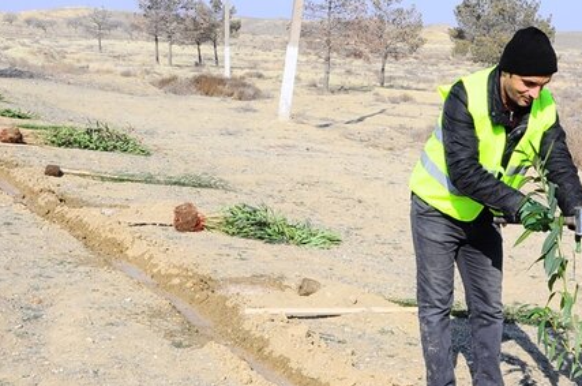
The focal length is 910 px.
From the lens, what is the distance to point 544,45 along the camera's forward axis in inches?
152

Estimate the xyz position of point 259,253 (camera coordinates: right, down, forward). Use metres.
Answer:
(-0.29, 0.55, 8.48)

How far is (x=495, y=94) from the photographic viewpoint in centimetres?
408

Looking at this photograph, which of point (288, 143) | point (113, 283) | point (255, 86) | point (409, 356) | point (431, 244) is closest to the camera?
point (431, 244)

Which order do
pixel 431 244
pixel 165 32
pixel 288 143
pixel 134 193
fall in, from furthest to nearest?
pixel 165 32
pixel 288 143
pixel 134 193
pixel 431 244

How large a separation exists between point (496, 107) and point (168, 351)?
268 centimetres

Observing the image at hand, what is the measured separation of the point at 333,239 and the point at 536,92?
5.53m

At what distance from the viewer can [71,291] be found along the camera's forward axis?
673cm

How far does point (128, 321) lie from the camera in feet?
20.2

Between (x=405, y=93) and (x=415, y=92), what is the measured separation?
2.00 m

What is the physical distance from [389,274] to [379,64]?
5528 cm

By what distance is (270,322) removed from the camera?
19.8ft

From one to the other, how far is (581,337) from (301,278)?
3.74m

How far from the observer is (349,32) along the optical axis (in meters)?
40.0

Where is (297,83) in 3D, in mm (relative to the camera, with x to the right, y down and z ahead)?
(331, -4995, 42035)

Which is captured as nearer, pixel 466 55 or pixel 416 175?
pixel 416 175

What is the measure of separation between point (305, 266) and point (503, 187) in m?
4.27

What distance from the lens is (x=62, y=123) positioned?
19218 millimetres

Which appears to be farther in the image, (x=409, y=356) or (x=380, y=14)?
(x=380, y=14)

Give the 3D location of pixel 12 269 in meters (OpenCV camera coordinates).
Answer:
(-2.14, 0.59, 7.24)

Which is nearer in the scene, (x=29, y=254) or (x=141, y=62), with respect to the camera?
(x=29, y=254)

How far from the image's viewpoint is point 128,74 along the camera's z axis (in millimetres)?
43032

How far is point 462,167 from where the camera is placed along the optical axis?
4.07 meters
